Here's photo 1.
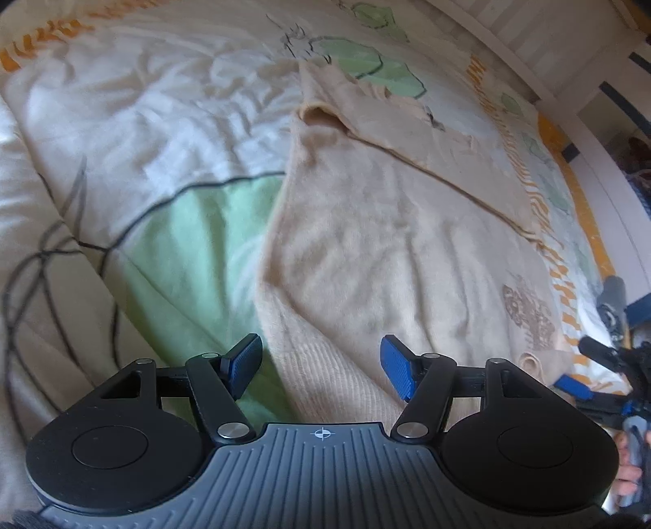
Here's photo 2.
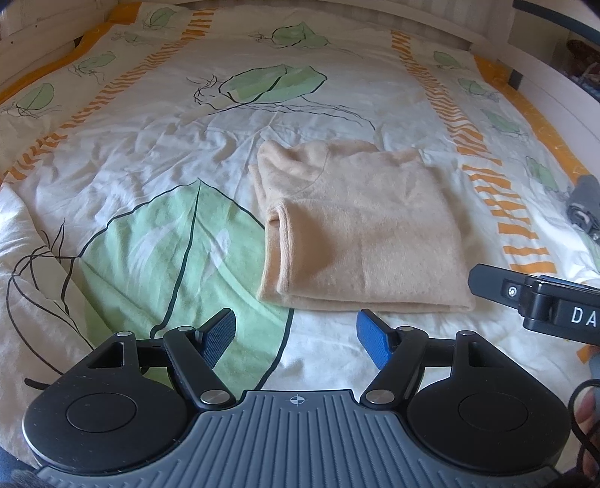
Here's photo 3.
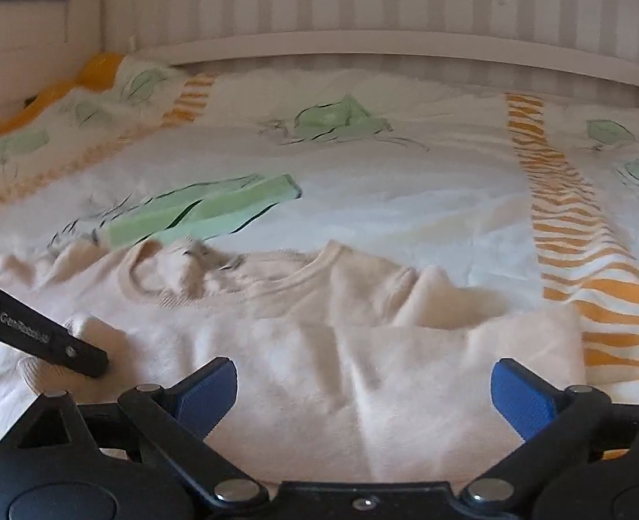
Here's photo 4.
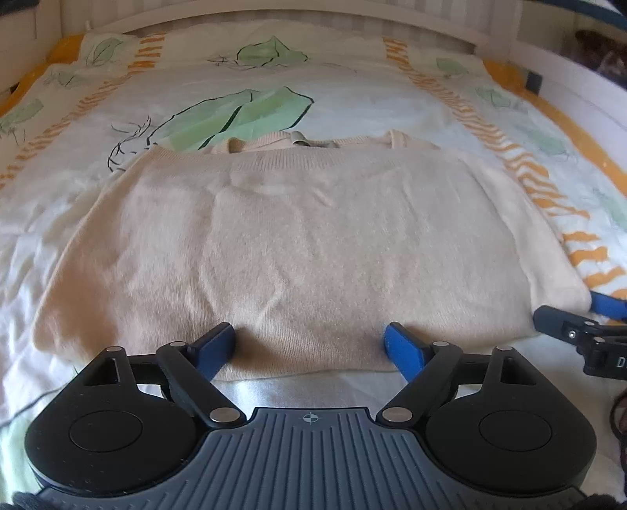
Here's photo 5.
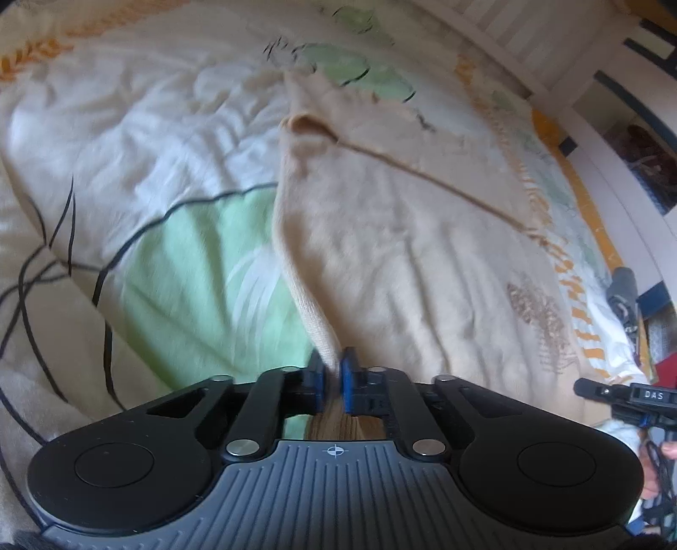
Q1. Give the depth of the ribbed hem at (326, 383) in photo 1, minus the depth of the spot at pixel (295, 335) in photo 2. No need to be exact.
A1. -0.07 m

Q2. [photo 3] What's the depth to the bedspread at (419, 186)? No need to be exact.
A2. 0.49 m

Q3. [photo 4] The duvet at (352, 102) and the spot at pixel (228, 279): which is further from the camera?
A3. the duvet at (352, 102)

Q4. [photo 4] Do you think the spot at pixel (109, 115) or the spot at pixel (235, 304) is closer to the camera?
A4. the spot at pixel (235, 304)

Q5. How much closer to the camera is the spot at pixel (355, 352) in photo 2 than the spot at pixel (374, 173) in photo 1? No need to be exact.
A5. 0.06 m

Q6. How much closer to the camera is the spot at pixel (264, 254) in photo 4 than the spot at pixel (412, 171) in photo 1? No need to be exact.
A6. 0.12 m

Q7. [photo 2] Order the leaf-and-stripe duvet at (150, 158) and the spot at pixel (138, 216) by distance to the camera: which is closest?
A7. the spot at pixel (138, 216)

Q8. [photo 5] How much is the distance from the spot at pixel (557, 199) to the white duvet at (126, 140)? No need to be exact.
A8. 0.87 m

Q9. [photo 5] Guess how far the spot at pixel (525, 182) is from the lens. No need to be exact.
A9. 0.54 m

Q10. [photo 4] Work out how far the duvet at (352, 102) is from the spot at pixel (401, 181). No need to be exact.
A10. 0.24 m

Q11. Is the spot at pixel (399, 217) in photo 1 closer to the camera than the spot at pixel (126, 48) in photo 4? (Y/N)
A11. Y

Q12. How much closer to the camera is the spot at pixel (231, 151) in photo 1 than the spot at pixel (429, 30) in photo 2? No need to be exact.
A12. 0.67 m

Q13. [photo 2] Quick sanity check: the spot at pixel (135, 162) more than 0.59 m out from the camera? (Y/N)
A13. N

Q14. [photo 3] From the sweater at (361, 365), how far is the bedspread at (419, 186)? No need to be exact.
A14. 0.33 m

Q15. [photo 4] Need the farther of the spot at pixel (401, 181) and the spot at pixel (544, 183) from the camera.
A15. the spot at pixel (544, 183)

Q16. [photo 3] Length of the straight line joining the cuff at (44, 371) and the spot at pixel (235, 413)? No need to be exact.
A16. 0.11 m

